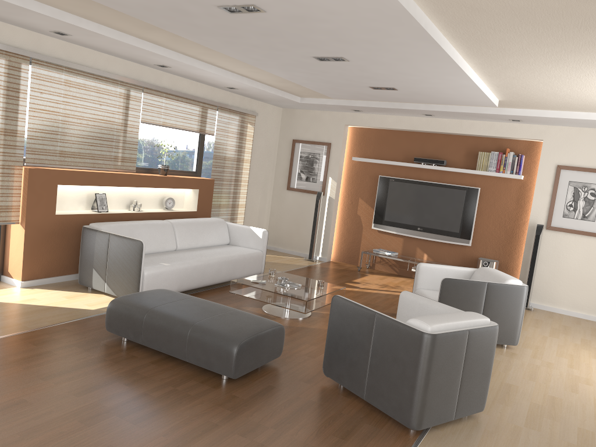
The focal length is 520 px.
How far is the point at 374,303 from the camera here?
6317 mm

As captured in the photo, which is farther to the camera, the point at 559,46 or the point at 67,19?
the point at 67,19

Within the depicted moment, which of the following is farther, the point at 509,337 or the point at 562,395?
the point at 509,337

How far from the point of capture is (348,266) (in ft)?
28.0

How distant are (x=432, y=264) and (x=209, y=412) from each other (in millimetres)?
3327

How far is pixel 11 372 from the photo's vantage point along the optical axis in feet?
10.9

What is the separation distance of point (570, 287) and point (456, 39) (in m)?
4.66

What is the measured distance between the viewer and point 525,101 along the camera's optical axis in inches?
232

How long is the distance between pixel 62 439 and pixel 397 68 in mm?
3785

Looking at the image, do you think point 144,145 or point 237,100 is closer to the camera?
point 144,145

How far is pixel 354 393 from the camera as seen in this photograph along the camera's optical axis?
355 centimetres

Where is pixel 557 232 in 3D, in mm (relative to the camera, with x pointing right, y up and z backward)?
(3531, -123, -7029)

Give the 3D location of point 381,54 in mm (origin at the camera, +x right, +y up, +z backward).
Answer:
(670, 1356, -4138)

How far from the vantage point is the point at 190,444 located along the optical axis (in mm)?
2767

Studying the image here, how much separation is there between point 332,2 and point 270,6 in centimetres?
44

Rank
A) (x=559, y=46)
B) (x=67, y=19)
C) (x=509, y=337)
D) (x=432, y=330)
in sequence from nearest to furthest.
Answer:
(x=432, y=330), (x=559, y=46), (x=67, y=19), (x=509, y=337)

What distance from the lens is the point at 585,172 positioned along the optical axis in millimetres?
6832

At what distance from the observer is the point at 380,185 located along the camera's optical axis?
8.39 metres

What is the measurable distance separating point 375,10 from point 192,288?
366 cm

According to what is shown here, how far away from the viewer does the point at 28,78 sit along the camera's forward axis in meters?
4.99

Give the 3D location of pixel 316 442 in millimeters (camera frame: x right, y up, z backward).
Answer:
(105, -1253, -2950)

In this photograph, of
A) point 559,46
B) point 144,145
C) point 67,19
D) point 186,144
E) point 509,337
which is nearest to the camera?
point 559,46

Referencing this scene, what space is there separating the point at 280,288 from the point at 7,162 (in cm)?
290
